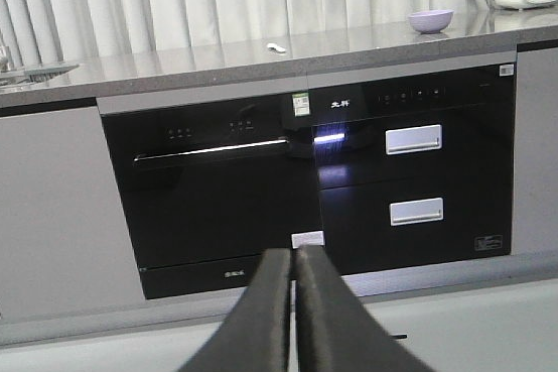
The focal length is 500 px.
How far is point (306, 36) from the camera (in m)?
1.831
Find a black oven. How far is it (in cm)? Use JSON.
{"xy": [212, 205], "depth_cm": 150.0}
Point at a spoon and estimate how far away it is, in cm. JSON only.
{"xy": [276, 48], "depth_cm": 156.3}
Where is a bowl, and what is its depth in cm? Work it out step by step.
Pixel: (431, 20)
Edge pixels: (409, 22), (450, 22)
Apparent span = 450 − 409 = 41 px
Physical span ≈ 11.7 cm
Depth = focal length × physical span ÷ apparent span = 500 × 11.7 ÷ 41 = 142.7 cm
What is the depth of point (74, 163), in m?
1.431
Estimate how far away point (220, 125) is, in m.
1.429
